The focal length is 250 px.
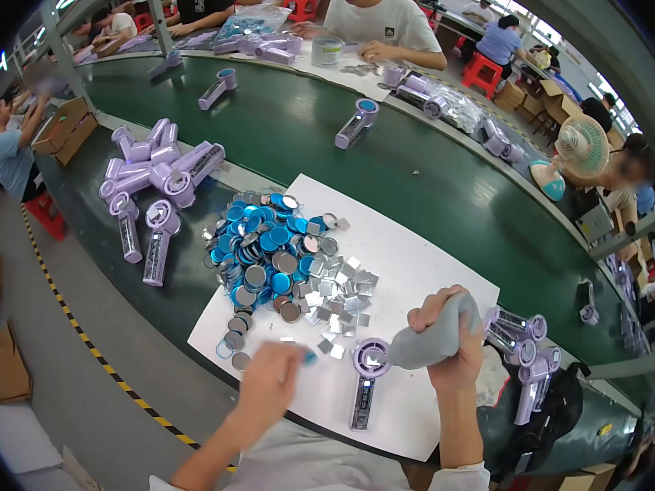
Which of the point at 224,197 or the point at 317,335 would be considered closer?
the point at 317,335

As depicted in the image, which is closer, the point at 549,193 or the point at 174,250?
the point at 174,250

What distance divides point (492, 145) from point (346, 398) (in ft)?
2.457

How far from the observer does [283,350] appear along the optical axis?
0.297m

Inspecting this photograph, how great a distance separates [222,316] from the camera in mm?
366

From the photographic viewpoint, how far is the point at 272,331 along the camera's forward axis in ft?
1.221

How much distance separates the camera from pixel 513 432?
30.6 centimetres

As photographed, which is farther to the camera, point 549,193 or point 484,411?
point 549,193

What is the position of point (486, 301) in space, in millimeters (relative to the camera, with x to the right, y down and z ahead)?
(316, 108, 416)

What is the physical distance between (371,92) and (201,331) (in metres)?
0.724

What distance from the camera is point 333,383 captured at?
1.156ft

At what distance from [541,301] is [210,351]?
2.644 feet

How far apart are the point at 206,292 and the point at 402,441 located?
16.76 inches

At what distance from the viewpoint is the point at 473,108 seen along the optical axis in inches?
24.11

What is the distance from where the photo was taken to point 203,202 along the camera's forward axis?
446mm

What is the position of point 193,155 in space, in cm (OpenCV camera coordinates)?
(-27.6, -19.0, 44.2)

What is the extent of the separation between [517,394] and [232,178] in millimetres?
757

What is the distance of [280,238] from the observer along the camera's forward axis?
395mm

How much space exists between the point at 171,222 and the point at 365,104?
49.0 cm

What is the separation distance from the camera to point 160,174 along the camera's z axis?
40.4 centimetres

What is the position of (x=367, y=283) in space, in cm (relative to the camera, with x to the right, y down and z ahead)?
(6.6, 6.3, 41.1)
